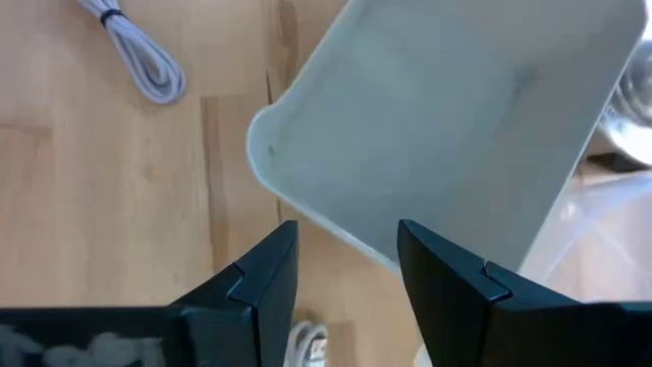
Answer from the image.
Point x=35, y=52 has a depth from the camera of 20.1 centimeters.
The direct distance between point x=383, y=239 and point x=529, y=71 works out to 16.7 centimeters.
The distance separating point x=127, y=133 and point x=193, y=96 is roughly 4.6 centimeters.
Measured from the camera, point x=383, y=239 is 22.3 centimeters away.
